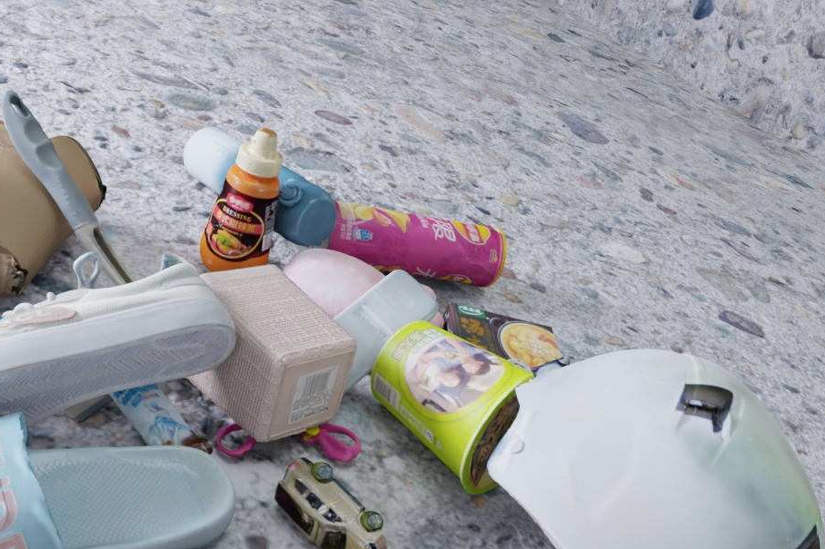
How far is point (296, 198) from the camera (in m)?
0.83
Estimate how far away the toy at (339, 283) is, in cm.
80.4
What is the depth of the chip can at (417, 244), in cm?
91.1
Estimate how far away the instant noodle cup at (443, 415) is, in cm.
68.2
